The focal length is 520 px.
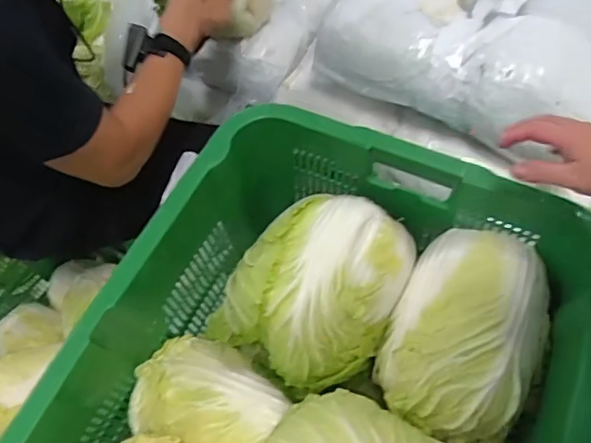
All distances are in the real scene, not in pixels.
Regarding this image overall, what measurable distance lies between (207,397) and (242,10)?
738 mm

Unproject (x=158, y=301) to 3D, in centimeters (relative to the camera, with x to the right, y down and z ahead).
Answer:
(-18.3, 10.7, 69.0)

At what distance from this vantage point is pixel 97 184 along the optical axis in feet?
2.51

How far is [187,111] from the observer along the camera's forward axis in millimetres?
1221

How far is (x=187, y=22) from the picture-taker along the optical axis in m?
0.86

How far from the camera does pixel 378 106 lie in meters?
0.81

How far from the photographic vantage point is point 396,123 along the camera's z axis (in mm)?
831

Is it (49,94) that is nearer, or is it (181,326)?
(49,94)

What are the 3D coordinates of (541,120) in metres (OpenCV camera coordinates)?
(0.246, -0.101, 0.516)

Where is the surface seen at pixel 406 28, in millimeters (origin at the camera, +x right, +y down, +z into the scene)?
(158, -274, 733)

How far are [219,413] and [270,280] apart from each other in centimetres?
16.6

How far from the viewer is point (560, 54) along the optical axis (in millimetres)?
720

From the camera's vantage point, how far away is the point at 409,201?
2.219 ft

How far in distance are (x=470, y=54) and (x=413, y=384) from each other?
458mm

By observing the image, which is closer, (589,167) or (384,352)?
(589,167)

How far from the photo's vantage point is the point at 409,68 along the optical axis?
2.441ft

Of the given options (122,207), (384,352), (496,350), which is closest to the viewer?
(496,350)

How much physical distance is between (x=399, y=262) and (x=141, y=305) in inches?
13.30

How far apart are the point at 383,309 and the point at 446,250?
11.2cm

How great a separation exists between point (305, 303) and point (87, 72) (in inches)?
39.52

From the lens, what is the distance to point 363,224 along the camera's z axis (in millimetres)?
625

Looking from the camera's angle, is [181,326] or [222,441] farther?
[181,326]

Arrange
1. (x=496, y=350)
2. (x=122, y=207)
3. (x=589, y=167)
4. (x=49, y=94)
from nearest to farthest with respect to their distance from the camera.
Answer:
(x=589, y=167), (x=496, y=350), (x=49, y=94), (x=122, y=207)
